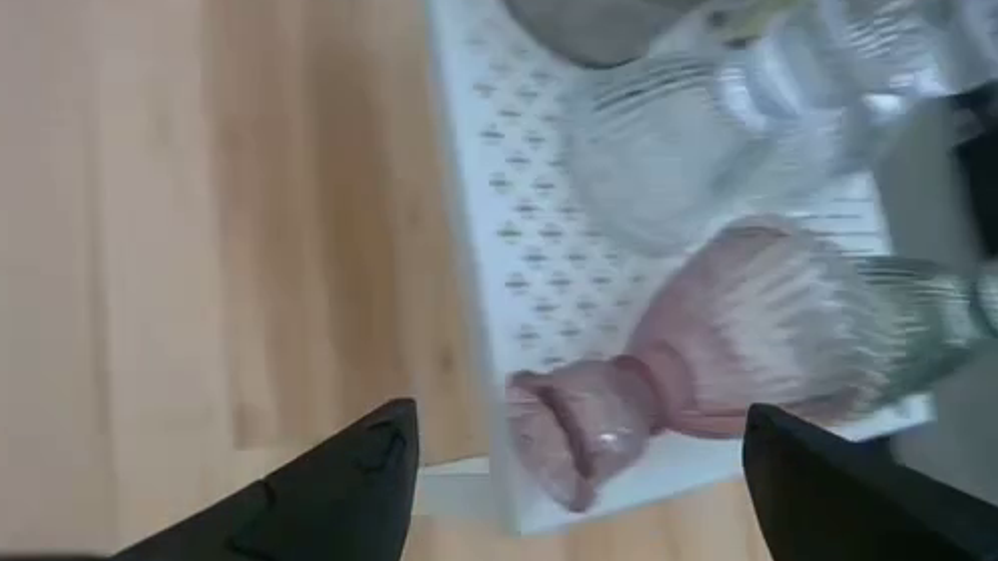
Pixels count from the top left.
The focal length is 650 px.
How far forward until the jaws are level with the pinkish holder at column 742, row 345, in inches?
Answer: Estimated 2.2 inches.
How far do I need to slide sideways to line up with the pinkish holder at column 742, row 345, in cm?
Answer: Approximately 4.5 centimeters to the right.
